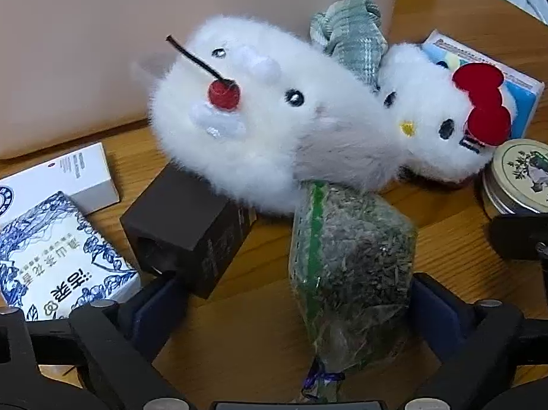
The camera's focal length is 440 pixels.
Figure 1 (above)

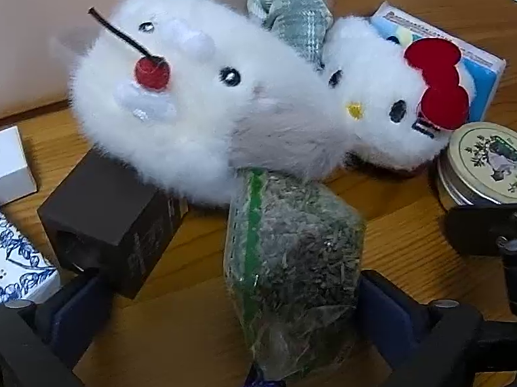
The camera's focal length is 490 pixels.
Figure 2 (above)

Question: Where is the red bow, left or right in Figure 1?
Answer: right

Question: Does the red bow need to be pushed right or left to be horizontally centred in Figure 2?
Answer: left

